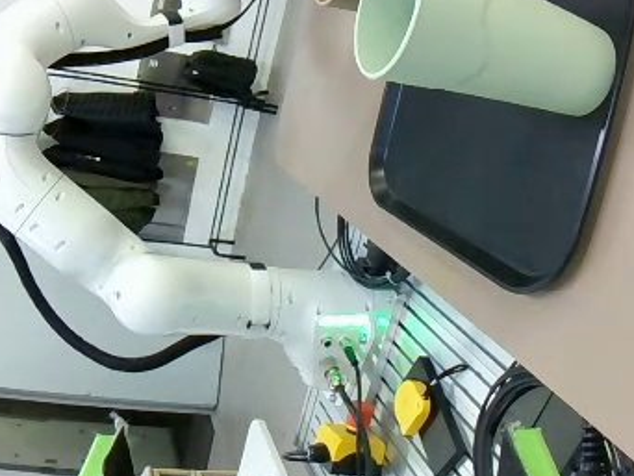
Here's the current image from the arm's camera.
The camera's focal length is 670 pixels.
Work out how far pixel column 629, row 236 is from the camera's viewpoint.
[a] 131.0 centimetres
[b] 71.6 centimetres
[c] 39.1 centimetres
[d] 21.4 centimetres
c
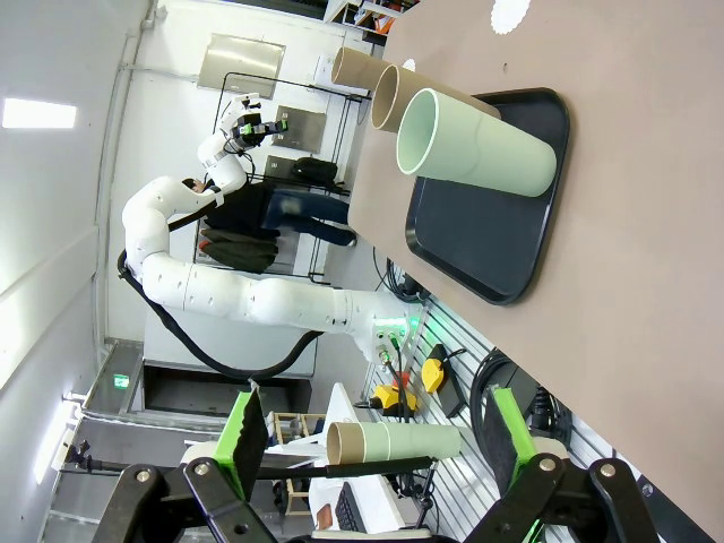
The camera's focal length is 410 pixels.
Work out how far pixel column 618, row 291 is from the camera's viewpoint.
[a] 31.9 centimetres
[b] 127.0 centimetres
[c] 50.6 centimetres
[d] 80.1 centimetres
a
